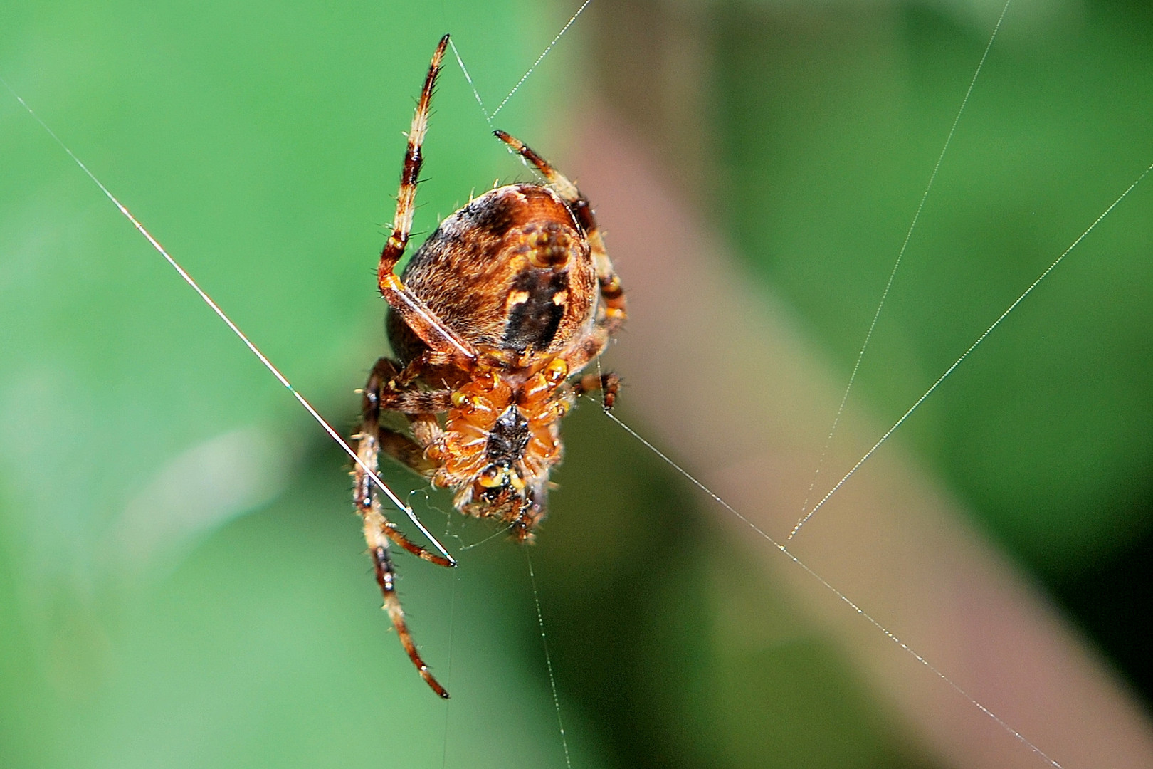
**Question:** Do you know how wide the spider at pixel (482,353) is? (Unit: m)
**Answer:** Approximately 0.010 metres.

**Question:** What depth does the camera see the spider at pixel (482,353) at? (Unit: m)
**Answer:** Approximately 0.056 metres.

